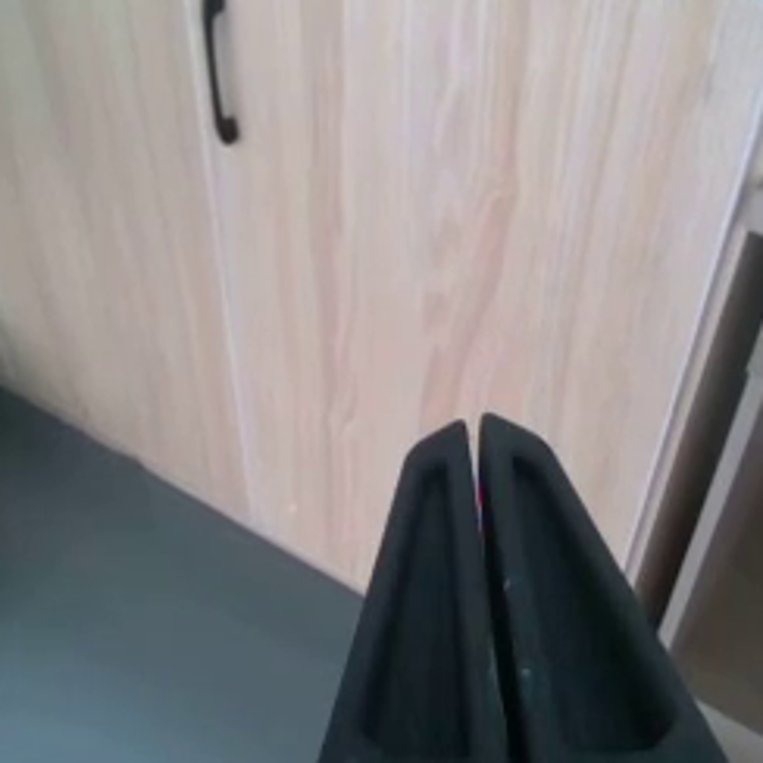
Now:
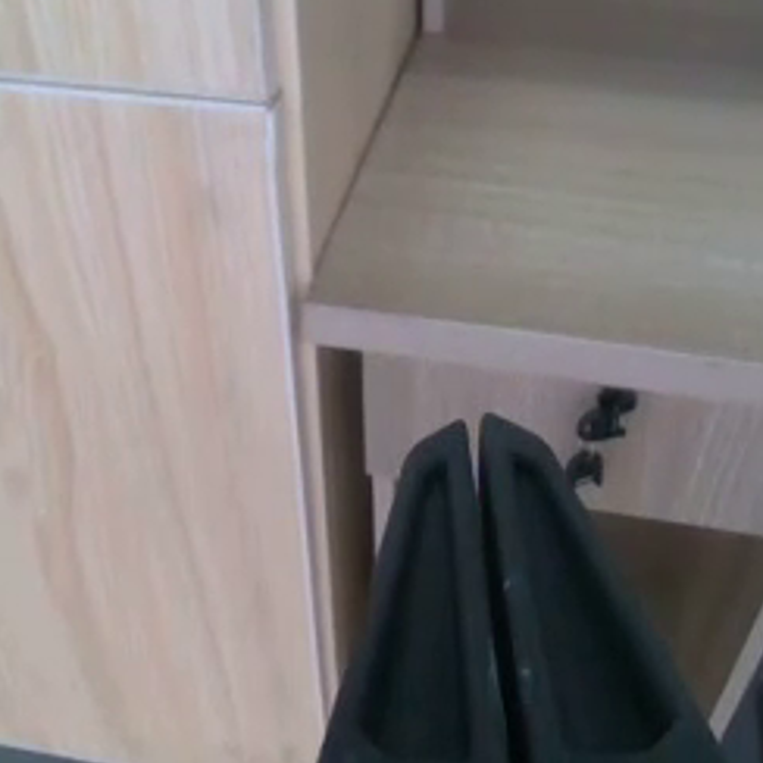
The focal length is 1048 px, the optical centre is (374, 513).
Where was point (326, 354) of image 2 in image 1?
[754, 243]
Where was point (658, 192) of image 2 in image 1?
out of view
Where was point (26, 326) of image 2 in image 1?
[501, 165]
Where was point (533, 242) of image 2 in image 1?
out of view
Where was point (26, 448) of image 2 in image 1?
[454, 279]
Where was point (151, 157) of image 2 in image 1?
[673, 29]
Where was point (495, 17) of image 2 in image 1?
out of view
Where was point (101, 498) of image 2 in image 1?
[499, 340]
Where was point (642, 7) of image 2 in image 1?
out of view
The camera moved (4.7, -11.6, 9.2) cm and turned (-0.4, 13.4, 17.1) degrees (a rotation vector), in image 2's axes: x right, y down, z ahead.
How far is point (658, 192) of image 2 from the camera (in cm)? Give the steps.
Same point in image 1: out of view, so can't triangulate
Depth by eye ≈ 57.9 cm
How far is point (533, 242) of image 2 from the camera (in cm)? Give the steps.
Same point in image 1: out of view, so can't triangulate
Depth by eye ≈ 54.9 cm
